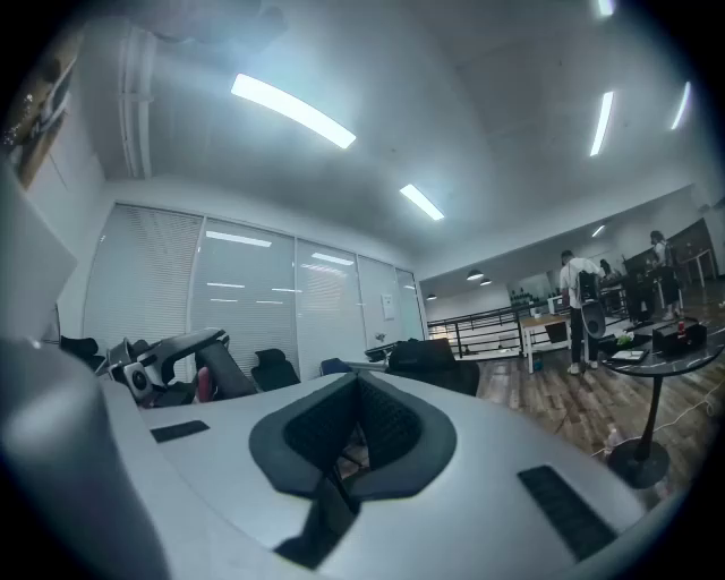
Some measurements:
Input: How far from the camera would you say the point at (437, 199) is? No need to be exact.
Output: 10 feet
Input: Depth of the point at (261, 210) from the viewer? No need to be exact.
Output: 6 feet
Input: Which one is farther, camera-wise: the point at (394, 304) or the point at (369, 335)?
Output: the point at (394, 304)
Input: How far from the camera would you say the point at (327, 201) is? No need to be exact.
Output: 10 feet
